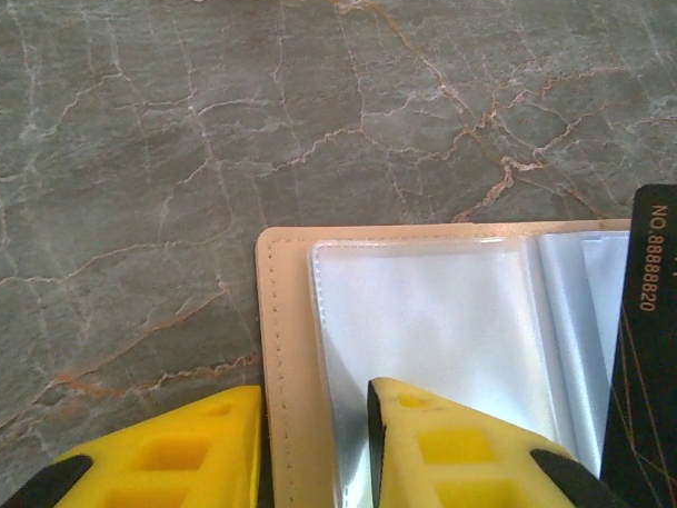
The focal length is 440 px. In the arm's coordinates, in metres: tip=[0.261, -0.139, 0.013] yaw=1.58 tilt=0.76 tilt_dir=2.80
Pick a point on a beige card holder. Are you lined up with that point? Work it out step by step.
Beige card holder: at (297, 391)
Going straight down, the gripper lands at: (316, 402)
Offset right in the picture ≈ -0.005 m
Offset up in the picture ≈ 0.002 m
Picture right, in the arm's axes = (cos(yaw), sin(yaw)) = (cos(1.58), sin(1.58)) = (-0.009, 1.000)
Picture up, in the arm's axes = (-sin(yaw), cos(yaw)) = (-1.000, -0.009)
Move = offset right * picture right + offset up * picture up = -0.005 * (-0.009, 1.000) + 0.002 * (-1.000, -0.009) = (-0.002, -0.005) m
New position = tip + move = (0.261, -0.139) + (-0.002, -0.005) = (0.259, -0.144) m
Length of the move = sqrt((-0.002)^2 + (-0.005)^2) = 0.005 m
Lined up (within 0.02 m)? 0.005 < 0.02, so yes
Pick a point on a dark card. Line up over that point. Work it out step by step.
Dark card: at (640, 436)
Going straight down, the gripper lands at: (316, 402)
Offset right in the picture ≈ 0.066 m
Offset up in the picture ≈ -0.008 m
Picture right, in the arm's axes = (cos(yaw), sin(yaw)) = (cos(1.58), sin(1.58)) = (-0.009, 1.000)
Picture up, in the arm's axes = (-sin(yaw), cos(yaw)) = (-1.000, -0.009)
Move = offset right * picture right + offset up * picture up = 0.066 * (-0.009, 1.000) + (-0.008) * (-1.000, -0.009) = (0.007, 0.066) m
New position = tip + move = (0.261, -0.139) + (0.007, 0.066) = (0.268, -0.073) m
Length of the move = sqrt(0.007^2 + 0.066^2) = 0.066 m
Lined up before moving (within 0.02 m)? 0.066 >= 0.02, so no
